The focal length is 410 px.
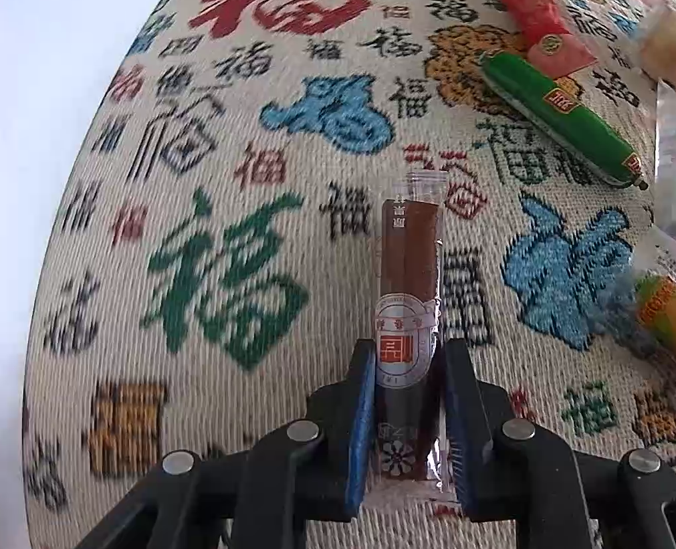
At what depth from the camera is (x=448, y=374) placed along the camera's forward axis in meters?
0.099

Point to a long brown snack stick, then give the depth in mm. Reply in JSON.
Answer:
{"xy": [409, 295], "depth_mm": 112}

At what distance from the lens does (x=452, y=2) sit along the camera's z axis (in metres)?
0.221

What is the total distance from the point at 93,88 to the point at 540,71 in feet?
0.744

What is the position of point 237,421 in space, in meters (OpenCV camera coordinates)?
(-0.032, 0.045, 0.120)

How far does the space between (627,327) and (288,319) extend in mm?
124

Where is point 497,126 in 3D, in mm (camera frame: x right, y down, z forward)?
(72, -68, 170)

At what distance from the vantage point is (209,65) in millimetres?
191

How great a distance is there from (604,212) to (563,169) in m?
0.028

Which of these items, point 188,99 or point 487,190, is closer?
point 487,190

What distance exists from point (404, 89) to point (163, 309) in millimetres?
143

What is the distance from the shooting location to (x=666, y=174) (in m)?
0.142

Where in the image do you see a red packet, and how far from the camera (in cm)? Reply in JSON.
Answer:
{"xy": [539, 18], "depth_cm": 17.6}

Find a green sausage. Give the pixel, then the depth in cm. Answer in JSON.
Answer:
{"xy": [560, 118], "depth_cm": 15.1}

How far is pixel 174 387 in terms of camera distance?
0.411 ft

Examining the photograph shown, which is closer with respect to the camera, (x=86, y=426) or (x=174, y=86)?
(x=86, y=426)

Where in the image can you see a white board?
(3,135)

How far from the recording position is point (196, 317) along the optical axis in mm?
135

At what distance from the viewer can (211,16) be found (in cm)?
21.6

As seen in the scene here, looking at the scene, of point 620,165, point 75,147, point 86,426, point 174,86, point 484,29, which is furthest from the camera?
point 484,29

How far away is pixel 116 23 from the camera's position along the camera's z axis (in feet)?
0.594
